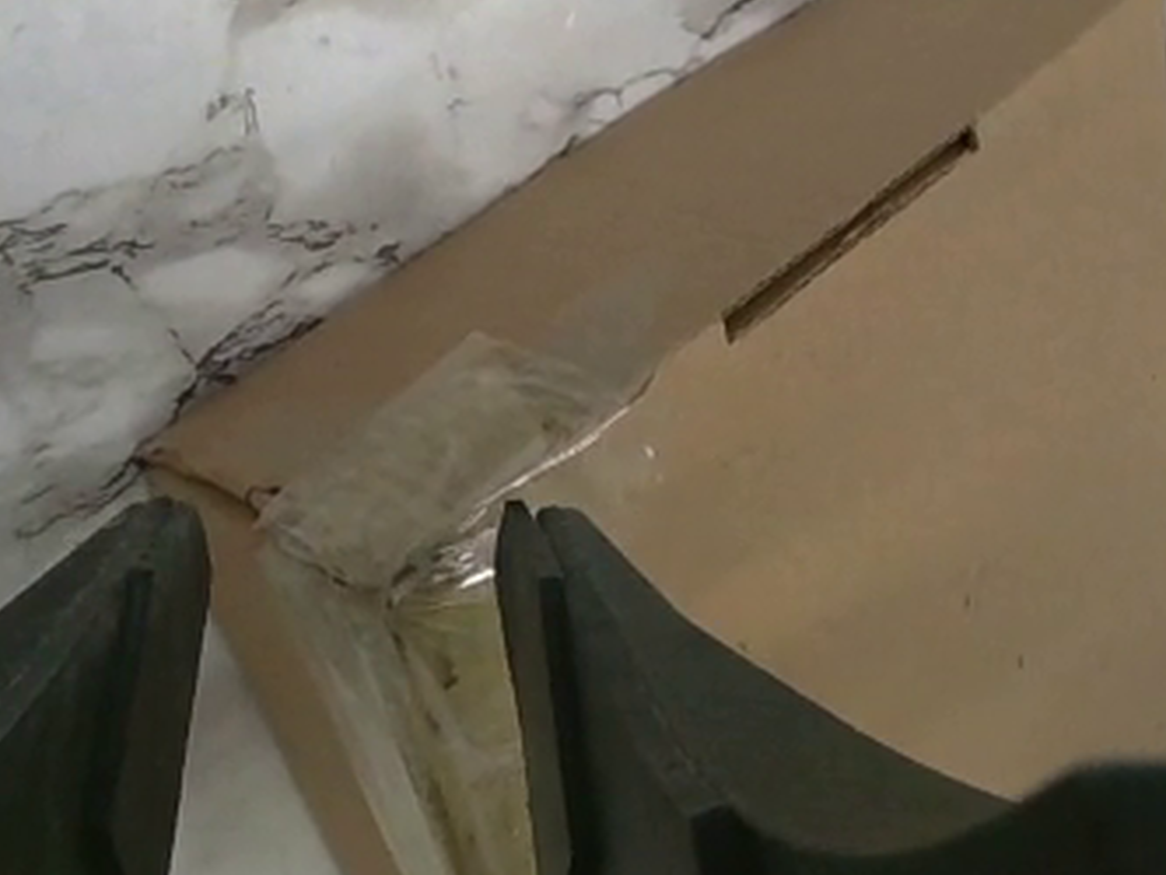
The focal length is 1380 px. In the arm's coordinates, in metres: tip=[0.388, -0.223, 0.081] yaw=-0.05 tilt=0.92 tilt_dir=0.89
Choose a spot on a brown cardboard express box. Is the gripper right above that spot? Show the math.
Brown cardboard express box: pixel (838, 327)
Going straight down, the gripper lands at: (104, 434)
Offset right in the image ≈ 0.080 m
Offset up in the image ≈ 0.016 m
Image right, in the arm's axes = (cos(yaw), sin(yaw)) = (cos(-0.05), sin(-0.05)) = (0.999, -0.050)
Image up, in the arm's axes = (-sin(yaw), cos(yaw)) = (0.050, 0.999)
Move = offset right × image right + offset up × image up = 0.080 × (0.999, -0.050) + 0.016 × (0.050, 0.999) = (0.081, 0.012) m
Target = tip + move = (0.388, -0.223) + (0.081, 0.012) = (0.469, -0.211) m
Length of the move = √(0.081² + 0.012²) = 0.082 m
Lined up (within 0.02 m)? 0.082 ≥ 0.02, so no
